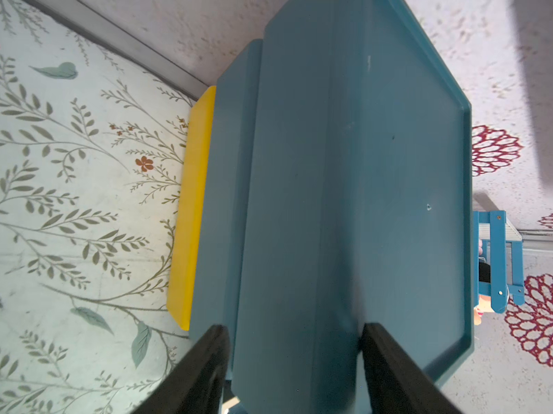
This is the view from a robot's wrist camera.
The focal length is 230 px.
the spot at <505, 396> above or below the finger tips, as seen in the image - Below
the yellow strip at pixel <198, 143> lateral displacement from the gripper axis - Left by 92 mm
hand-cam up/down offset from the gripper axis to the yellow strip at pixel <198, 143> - Up by 41 mm
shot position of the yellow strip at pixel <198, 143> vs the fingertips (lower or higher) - Higher
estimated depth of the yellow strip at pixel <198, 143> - 208 mm
